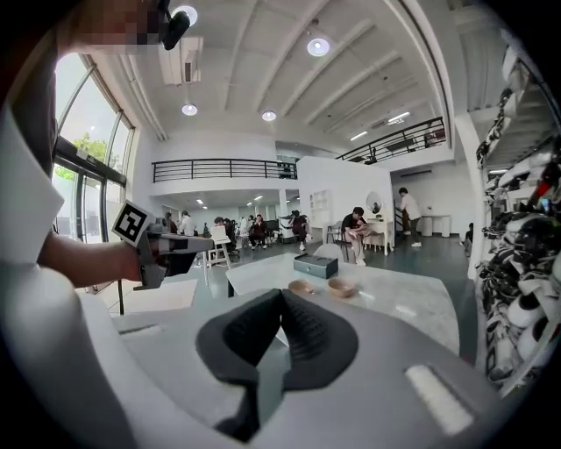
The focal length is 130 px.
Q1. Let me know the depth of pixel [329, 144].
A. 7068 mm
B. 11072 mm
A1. A

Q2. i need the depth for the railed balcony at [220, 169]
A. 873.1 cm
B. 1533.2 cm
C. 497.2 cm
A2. C

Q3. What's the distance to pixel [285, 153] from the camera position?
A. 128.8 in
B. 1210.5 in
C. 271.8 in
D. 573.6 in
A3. C

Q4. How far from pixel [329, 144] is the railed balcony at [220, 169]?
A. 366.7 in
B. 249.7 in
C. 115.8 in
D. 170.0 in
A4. B

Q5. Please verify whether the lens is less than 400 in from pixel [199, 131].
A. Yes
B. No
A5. A

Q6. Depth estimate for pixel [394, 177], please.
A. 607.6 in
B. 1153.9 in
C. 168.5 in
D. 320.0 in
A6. C

